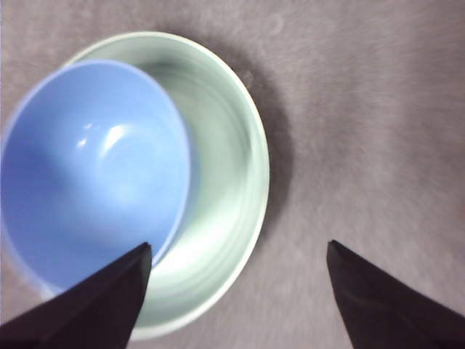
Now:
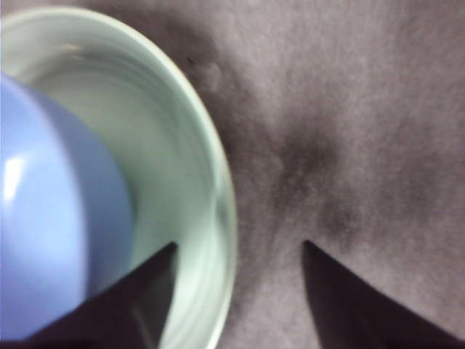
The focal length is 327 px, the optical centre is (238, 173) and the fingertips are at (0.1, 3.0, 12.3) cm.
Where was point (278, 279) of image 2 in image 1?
[292, 211]
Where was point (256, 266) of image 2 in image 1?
[277, 203]
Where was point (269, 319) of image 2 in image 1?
[286, 238]
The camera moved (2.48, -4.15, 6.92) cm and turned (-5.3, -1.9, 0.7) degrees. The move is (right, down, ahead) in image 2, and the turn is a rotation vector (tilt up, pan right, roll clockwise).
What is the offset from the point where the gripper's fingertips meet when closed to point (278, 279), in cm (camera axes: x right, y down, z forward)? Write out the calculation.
Match in image 1: (292, 211)
Lens distortion: small
With the camera's turn undone = (292, 211) rotated by (5.3, 1.9, -0.7) degrees = (303, 180)
Parallax in y = 180 - 279 = -99 px
Pixels from centre = 180 - 173 = 7 px
Depth = (focal length * move down - pixels from centre * move ahead) / parallax = (327 * (-4.15) - 7 * 6.92) / (-99) = (-1357.05 - 48.44) / (-99) = -1405.49 / (-99) = 14.2 cm
Right of the camera = (x - centre x) * depth / focal length = (278 - 238) * 14.2 / 327 = 1.7 cm
Down from the camera = (y - centre y) * depth / focal length = (279 - 173) * 14.2 / 327 = 4.6 cm
Offset = (right, down, depth) - fingertips = (1.7, 4.6, 14.2) - (0.1, 3.0, 12.3) = (1.6, 1.6, 1.9) cm
Between the fingers? no
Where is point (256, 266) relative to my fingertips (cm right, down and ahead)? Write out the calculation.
Match in image 1: (277, 203)
Lens distortion: small
With the camera's turn undone = (277, 203) rotated by (5.3, 1.9, -0.7) degrees = (288, 172)
Parallax in y = 172 - 266 = -94 px
Pixels from centre = 172 - 173 = -1 px
Depth = (focal length * move down - pixels from centre * move ahead) / parallax = (327 * (-4.15) - (-1) * 6.92) / (-94) = (-1357.05 - (-6.92)) / (-94) = -1350.13 / (-94) = 14.4 cm
Right of the camera = (x - centre x) * depth / focal length = (256 - 238) * 14.4 / 327 = 0.8 cm
Down from the camera = (y - centre y) * depth / focal length = (266 - 173) * 14.4 / 327 = 4.1 cm
Offset = (right, down, depth) - fingertips = (0.8, 4.1, 14.4) - (0.1, 3.0, 12.3) = (0.7, 1.1, 2.1) cm
Between the fingers? no
